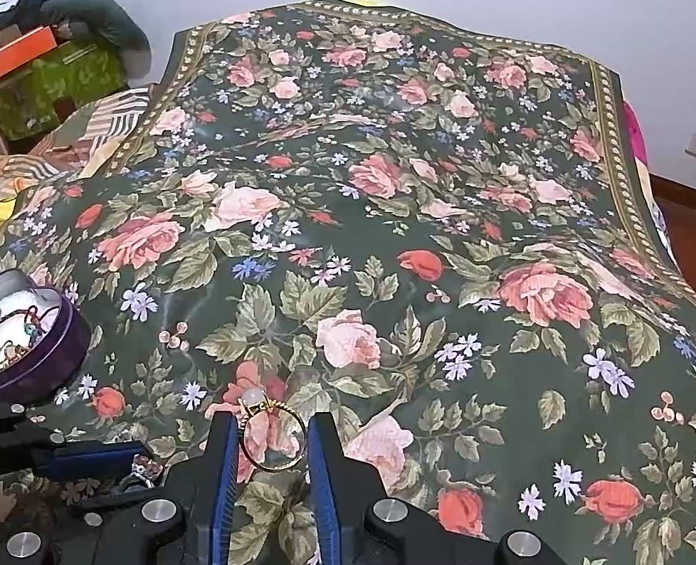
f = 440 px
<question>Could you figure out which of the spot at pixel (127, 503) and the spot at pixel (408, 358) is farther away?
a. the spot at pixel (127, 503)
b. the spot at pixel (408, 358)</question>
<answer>b</answer>
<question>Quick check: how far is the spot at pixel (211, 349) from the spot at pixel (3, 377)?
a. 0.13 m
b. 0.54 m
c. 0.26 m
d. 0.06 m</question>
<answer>a</answer>
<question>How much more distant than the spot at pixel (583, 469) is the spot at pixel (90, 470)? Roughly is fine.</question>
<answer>0.03 m</answer>
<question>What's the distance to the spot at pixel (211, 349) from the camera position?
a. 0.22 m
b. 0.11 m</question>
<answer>a</answer>
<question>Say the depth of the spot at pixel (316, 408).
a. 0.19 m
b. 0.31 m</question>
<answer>a</answer>
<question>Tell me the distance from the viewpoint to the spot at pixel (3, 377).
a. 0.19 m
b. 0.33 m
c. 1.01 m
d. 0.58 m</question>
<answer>a</answer>
